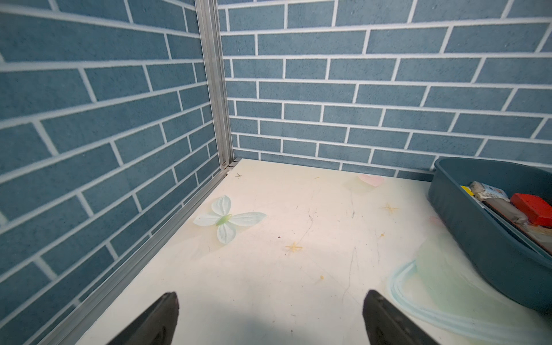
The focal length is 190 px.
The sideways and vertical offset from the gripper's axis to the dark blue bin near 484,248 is 25.4 cm right and 7.7 cm down.
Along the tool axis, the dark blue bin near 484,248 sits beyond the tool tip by 11.0 cm.
